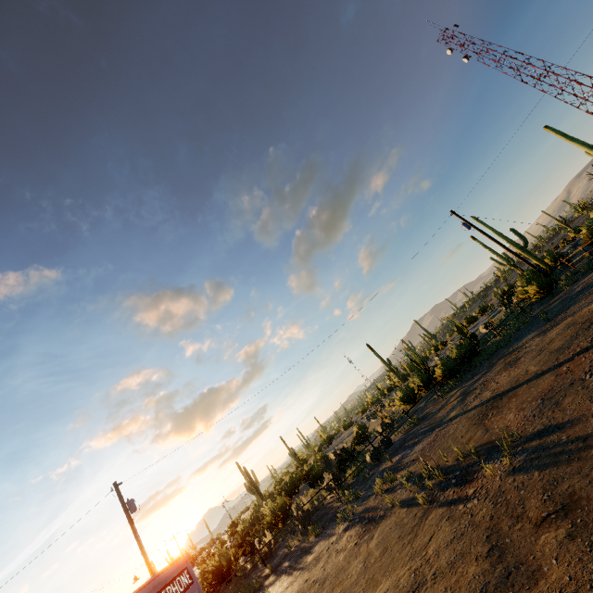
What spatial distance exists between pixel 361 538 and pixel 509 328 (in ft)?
51.9

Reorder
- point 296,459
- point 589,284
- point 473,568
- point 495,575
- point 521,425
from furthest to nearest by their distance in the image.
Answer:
point 296,459 > point 589,284 > point 521,425 > point 473,568 > point 495,575

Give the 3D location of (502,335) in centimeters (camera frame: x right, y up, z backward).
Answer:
(1290, -246, -1855)

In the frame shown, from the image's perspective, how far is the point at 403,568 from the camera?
18.6ft

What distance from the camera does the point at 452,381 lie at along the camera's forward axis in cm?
1747

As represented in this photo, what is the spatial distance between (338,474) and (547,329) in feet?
40.9

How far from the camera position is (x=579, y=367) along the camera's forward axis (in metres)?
7.19

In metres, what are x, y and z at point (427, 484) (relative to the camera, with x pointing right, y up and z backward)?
(3.40, -4.86, -7.68)

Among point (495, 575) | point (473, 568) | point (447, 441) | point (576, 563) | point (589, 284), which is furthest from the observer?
point (589, 284)

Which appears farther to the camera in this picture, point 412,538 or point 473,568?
point 412,538

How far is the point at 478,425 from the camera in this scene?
9070mm

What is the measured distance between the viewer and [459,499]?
6.29m

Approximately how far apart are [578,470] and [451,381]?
14.9 meters

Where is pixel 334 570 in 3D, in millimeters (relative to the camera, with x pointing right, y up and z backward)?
(1023, -7467, -8086)

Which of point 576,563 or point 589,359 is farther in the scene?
point 589,359

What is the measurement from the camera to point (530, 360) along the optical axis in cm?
1048

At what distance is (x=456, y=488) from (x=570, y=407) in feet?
9.75

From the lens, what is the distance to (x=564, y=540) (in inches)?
141

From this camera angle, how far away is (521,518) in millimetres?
4453

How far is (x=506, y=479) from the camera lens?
217 inches

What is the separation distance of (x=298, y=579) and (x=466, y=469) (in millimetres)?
6812

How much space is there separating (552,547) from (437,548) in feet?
7.77
